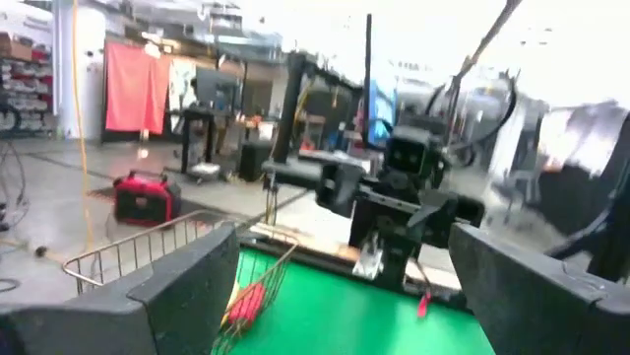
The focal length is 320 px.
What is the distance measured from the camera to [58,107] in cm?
476.6

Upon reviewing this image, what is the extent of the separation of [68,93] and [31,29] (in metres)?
0.928

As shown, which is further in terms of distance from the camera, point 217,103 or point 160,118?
point 160,118

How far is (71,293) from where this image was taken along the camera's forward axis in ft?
5.721

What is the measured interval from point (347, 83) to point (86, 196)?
303.0 cm

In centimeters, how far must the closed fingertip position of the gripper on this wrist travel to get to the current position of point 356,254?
73.2

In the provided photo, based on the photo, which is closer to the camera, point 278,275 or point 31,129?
point 278,275

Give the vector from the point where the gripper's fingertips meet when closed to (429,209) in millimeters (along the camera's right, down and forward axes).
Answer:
(101, 10, 207)

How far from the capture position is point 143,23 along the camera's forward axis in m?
5.109

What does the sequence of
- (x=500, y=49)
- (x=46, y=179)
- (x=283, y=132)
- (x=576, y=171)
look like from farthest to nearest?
1. (x=500, y=49)
2. (x=576, y=171)
3. (x=46, y=179)
4. (x=283, y=132)

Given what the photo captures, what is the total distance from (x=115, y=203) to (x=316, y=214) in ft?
6.303

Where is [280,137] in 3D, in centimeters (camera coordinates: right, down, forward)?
(-13.5, -15.3, 113.9)

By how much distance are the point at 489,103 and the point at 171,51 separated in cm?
501.1

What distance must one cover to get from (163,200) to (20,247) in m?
0.916

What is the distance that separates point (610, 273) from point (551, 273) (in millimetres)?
687

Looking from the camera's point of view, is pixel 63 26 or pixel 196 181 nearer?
pixel 196 181

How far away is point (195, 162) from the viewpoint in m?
4.405

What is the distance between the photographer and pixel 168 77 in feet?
16.728

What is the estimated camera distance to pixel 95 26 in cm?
475.1

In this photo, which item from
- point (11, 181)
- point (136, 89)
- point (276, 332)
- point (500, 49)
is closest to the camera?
point (276, 332)

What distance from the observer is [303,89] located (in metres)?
1.133

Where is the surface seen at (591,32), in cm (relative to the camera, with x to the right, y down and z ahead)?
(326.5, -177.2, 377.7)

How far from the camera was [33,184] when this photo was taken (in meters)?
3.167

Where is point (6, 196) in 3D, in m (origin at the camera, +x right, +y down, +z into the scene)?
(-2.605, 0.134, 2.644)

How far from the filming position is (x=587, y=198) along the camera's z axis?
11.869ft

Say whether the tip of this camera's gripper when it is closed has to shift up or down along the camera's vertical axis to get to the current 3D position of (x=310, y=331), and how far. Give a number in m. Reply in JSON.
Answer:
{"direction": "down", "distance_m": 0.225}

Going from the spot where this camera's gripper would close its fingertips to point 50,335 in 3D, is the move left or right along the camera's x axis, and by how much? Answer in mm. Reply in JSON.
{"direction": "left", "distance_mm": 44}
